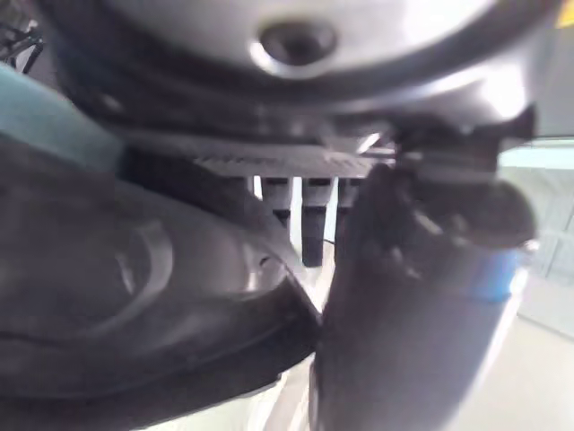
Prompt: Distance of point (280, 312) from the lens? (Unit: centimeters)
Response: 10.9 cm

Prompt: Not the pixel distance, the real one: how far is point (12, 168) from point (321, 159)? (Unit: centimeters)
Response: 7.2 cm

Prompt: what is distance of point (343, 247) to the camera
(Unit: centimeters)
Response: 6.5 cm

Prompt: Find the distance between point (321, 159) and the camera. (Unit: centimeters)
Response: 6.1 cm

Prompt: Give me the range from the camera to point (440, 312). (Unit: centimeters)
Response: 5.0 cm

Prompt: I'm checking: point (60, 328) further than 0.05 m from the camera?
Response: yep

